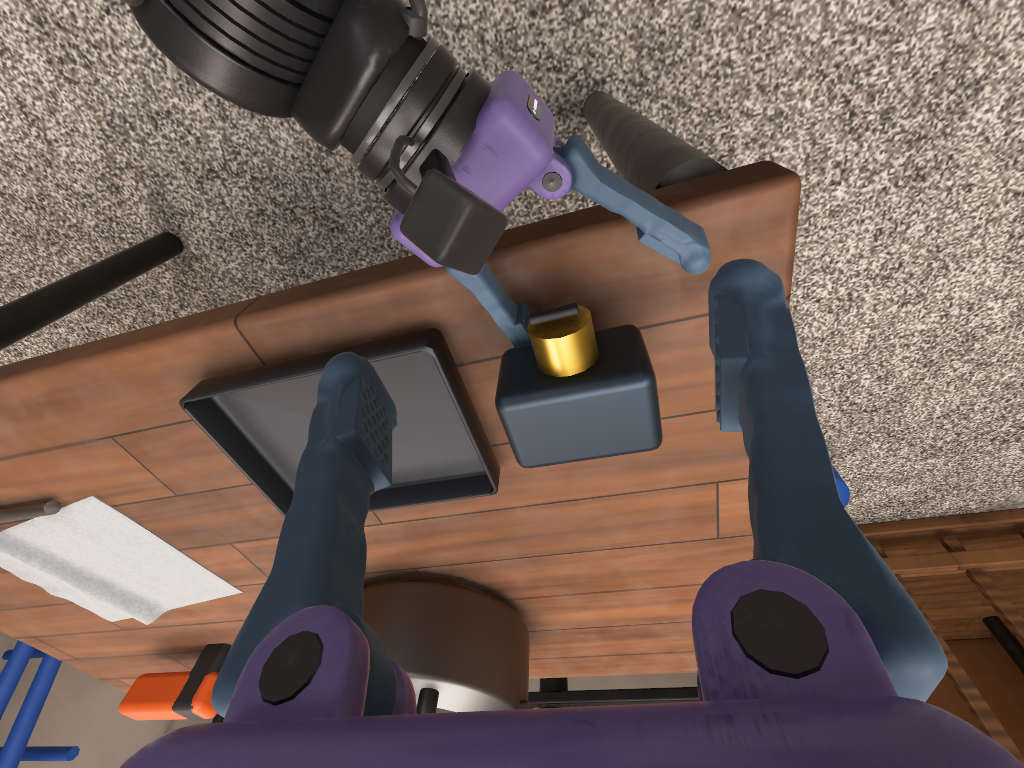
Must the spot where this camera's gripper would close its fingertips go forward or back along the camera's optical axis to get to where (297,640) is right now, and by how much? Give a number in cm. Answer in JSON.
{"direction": "back", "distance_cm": 7.1}

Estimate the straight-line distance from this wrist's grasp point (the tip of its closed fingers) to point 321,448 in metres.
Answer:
0.066

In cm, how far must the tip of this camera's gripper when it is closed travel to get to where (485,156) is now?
9.9

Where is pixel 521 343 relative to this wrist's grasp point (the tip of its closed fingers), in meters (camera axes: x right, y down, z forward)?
(-0.001, -0.016, 0.152)

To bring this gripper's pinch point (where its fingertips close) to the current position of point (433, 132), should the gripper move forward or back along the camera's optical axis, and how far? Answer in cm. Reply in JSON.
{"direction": "forward", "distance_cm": 3.7}

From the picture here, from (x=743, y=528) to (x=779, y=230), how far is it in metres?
0.306

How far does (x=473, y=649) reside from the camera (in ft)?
1.558

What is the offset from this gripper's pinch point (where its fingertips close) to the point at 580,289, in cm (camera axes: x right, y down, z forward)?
(4.0, -5.3, 16.2)

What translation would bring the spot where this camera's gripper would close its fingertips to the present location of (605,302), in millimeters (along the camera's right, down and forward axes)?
(58, -45, 166)

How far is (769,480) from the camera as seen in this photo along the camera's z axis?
68 mm

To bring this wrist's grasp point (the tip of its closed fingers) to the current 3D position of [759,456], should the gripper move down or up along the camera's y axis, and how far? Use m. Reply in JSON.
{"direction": "down", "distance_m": 0.023}

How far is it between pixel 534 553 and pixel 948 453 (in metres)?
1.628

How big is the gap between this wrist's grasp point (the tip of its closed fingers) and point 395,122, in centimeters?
11.1

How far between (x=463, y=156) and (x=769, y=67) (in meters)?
0.971

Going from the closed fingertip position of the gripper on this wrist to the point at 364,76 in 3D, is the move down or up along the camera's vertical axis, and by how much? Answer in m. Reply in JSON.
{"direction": "up", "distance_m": 0.102}

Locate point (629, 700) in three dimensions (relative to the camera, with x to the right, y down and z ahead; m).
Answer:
(0.410, 1.104, 1.516)

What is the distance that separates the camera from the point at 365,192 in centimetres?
101.8

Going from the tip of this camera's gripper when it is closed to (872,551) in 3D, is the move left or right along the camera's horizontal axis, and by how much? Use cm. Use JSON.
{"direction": "right", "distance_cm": 3.9}

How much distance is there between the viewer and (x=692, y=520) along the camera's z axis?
0.439 meters

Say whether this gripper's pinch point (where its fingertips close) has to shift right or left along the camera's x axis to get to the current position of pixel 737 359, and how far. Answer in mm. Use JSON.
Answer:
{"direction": "right", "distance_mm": 39}
